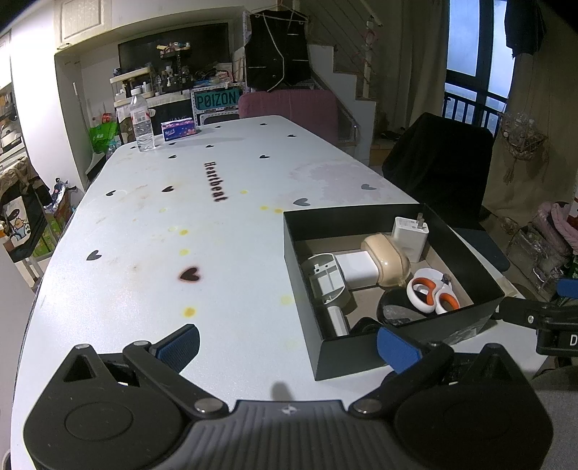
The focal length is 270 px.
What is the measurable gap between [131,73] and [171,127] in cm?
130.2

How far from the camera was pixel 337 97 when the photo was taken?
185.6cm

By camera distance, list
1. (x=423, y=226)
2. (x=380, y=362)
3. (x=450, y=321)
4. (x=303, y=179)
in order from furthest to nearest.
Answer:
1. (x=303, y=179)
2. (x=423, y=226)
3. (x=380, y=362)
4. (x=450, y=321)

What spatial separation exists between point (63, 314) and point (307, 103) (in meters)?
1.882

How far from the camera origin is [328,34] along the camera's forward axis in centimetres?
149.8

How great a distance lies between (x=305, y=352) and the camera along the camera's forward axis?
0.802 feet

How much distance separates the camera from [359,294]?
29.4cm

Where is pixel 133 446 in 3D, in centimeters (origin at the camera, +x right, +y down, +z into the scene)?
(-3.4, 3.9, 4.1)

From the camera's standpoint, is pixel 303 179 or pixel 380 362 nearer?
pixel 380 362

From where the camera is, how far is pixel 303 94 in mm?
1607

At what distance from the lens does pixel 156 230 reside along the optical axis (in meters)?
0.398

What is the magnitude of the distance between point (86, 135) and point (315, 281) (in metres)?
2.335

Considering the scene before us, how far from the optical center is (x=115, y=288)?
0.992 feet

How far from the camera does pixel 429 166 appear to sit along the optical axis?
884 mm

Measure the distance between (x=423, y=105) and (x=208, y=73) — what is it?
1.988m

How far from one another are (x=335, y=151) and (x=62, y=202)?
195.8cm

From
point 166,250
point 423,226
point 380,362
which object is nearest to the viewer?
point 380,362

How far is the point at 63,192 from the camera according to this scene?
143.0cm

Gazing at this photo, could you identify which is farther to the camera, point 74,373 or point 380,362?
point 380,362

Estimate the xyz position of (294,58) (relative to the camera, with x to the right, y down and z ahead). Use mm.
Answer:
(44, -1460, 1505)

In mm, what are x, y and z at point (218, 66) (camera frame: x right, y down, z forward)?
(-558, -1568, 1667)

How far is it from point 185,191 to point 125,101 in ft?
5.568

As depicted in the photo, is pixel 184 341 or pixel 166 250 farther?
pixel 166 250
